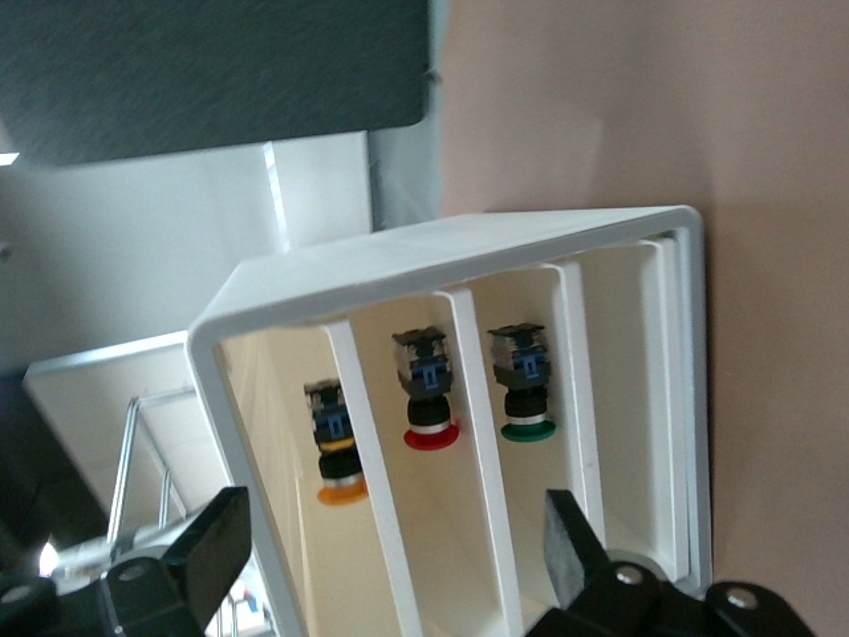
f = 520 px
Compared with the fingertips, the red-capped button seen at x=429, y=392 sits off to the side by 1.0 centimeters right.
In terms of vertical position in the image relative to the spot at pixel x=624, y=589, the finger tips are further up.
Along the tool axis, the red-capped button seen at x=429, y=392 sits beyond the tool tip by 17.6 centimeters.
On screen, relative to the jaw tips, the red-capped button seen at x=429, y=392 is higher.
